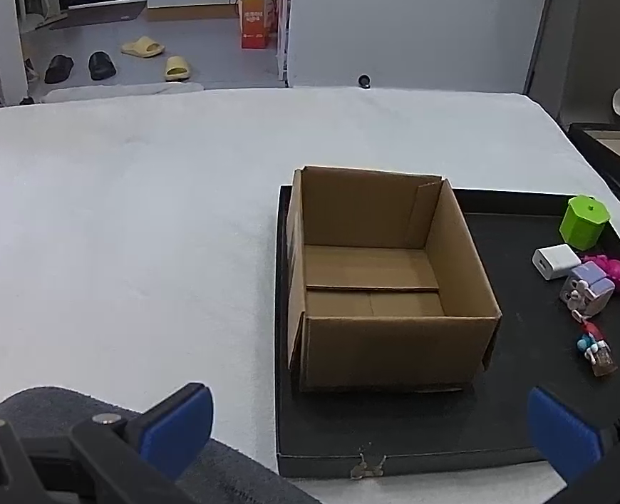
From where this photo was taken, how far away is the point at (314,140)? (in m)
0.756
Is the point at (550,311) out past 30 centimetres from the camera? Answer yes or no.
Yes
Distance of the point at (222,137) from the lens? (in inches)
29.8
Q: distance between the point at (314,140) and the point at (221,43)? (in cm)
179.5
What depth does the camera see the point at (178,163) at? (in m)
0.704
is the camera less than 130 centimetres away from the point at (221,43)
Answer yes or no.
No
